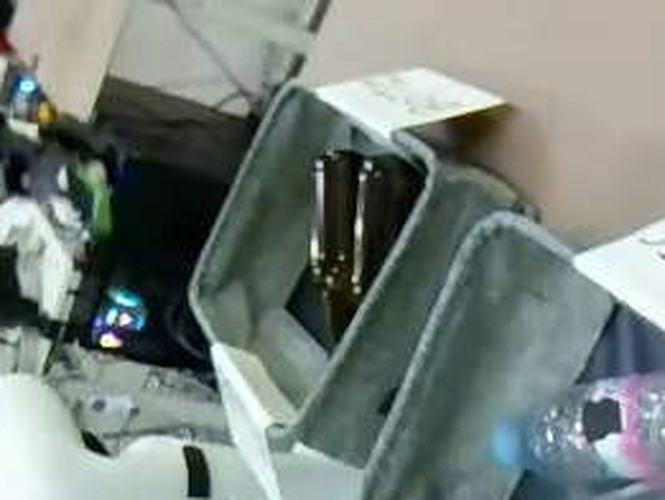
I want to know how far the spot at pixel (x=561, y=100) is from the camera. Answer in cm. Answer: 63.8 cm.
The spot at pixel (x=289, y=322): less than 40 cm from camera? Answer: No.
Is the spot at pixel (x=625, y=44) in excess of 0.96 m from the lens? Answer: No.
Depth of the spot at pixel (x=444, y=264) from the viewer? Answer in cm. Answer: 60.4 cm.
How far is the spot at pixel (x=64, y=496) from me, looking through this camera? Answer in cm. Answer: 73.1 cm.
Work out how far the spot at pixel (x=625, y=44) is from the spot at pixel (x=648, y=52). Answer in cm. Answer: 2.3 cm.
